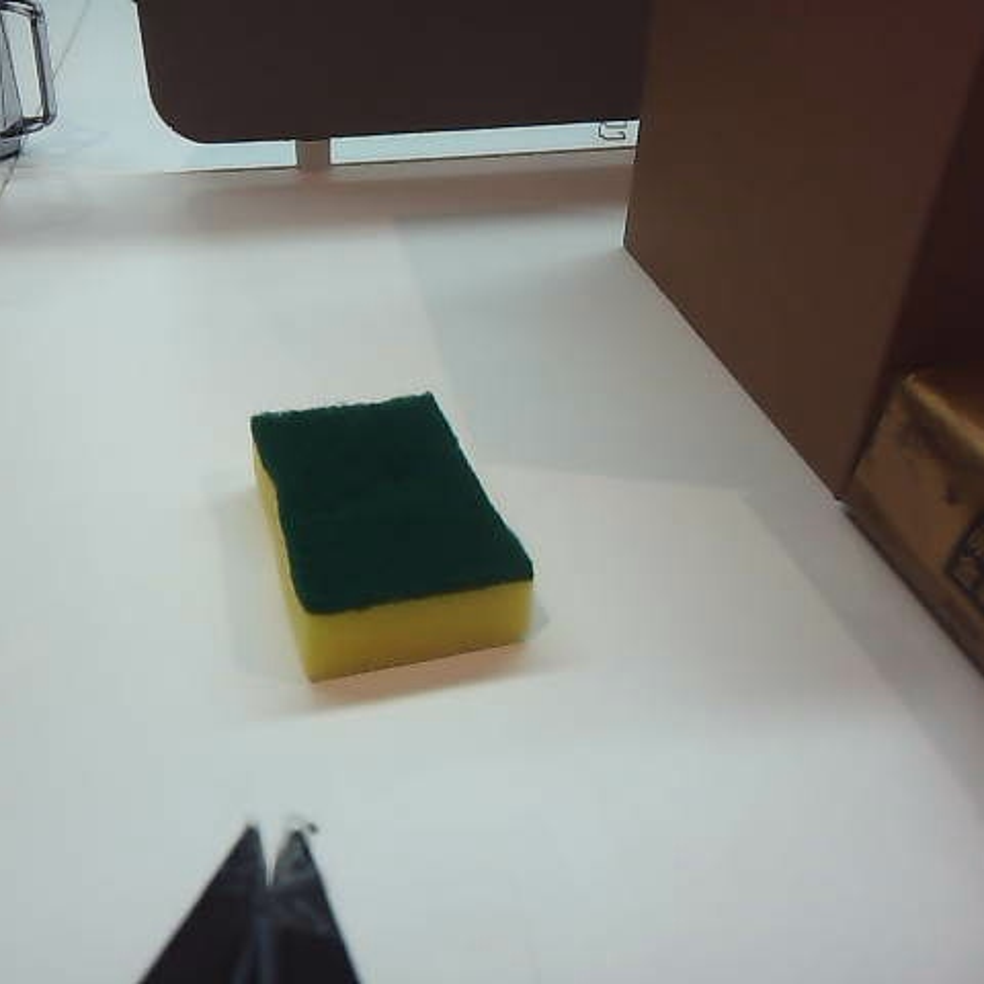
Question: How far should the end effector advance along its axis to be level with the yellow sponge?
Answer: 17.7 centimetres

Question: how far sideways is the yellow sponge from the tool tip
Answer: 1.6 centimetres to the right

